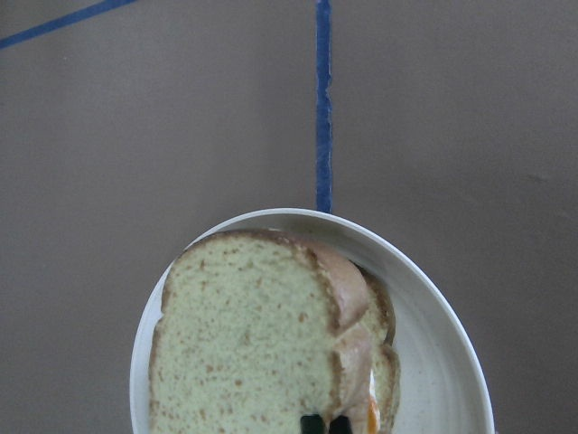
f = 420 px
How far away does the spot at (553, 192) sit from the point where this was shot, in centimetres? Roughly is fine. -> approx. 20 centimetres
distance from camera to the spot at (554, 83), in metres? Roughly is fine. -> approx. 0.20 metres
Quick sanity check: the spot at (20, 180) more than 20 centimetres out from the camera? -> yes
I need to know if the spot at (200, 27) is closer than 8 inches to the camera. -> no
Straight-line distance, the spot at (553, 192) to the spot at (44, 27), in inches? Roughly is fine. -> approx. 16 inches
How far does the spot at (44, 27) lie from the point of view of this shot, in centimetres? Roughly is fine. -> approx. 37 centimetres
